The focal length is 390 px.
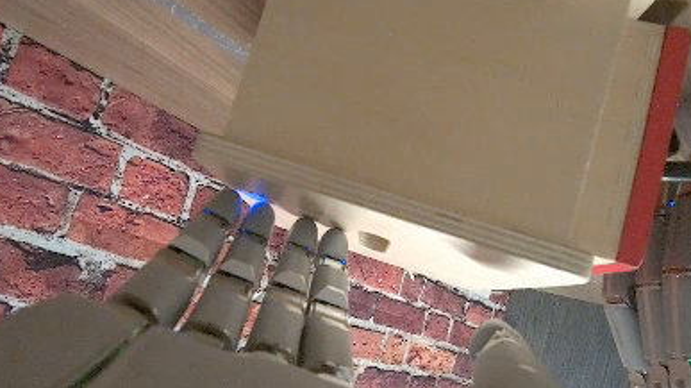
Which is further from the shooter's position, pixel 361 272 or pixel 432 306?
pixel 432 306

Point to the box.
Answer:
[463, 83]

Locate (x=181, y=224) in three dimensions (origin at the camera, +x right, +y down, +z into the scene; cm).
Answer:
(-23.5, 4.1, 54.4)

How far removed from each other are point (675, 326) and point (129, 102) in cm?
54.7

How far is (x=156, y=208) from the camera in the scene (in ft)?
1.716

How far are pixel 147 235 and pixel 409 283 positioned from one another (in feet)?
1.907

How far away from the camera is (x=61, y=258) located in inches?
17.82

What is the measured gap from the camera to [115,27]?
34.4 centimetres

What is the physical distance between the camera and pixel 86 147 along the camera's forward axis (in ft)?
1.525

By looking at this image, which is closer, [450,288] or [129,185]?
[129,185]

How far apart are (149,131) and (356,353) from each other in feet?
1.801

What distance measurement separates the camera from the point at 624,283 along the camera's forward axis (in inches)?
8.76

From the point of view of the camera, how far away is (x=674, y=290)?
201 mm

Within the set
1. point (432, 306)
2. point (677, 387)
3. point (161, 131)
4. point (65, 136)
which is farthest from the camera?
point (432, 306)

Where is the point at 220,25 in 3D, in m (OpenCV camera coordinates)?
(-0.091, -0.109, 0.294)

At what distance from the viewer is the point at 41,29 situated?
393mm

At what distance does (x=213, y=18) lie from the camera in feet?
0.945

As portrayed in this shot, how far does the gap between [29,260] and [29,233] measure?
30mm
